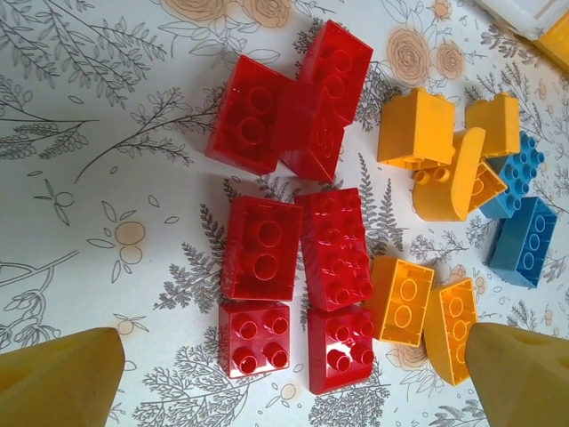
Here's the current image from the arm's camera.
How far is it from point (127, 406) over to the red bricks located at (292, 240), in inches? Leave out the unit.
4.3
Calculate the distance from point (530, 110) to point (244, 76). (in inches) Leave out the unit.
10.7
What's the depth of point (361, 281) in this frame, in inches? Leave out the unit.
7.5
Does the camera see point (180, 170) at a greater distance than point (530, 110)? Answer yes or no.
no
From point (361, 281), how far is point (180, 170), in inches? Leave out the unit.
4.4
